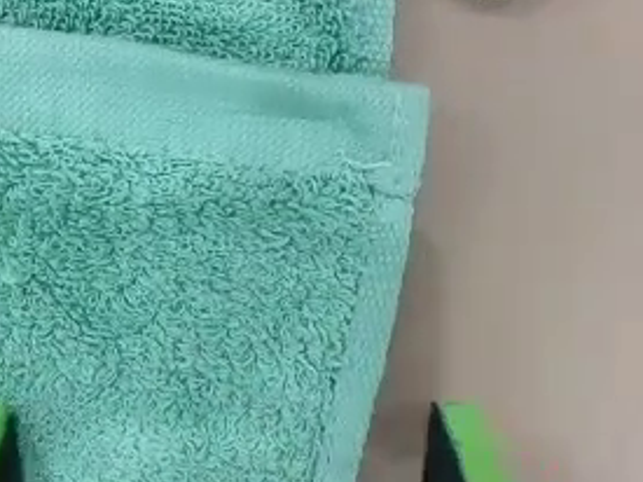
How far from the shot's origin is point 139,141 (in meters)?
0.137

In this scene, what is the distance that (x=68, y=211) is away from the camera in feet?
0.460

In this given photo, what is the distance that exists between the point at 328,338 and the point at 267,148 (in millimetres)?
36

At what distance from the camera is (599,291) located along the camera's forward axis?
6.00 inches

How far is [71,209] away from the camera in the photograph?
0.460 feet

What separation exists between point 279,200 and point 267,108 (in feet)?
0.051

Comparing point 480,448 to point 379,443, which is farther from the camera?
point 379,443

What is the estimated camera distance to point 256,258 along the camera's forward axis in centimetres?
14.5

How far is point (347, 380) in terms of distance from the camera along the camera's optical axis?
15.4cm

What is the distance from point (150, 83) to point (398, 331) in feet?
0.202

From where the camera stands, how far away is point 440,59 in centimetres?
13.6

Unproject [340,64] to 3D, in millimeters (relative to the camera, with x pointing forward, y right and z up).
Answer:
(135, 3, 28)

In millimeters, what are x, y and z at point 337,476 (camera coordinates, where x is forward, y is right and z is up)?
(160, 4, -45)

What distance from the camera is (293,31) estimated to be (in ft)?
0.434

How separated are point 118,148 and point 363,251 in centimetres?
4.5

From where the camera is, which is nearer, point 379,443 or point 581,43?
point 581,43

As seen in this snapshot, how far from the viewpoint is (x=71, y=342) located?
0.489 ft

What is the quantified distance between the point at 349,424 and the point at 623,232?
0.061 m

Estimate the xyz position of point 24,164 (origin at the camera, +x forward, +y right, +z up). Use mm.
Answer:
(137, -50, 13)

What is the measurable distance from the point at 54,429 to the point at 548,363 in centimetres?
9.4
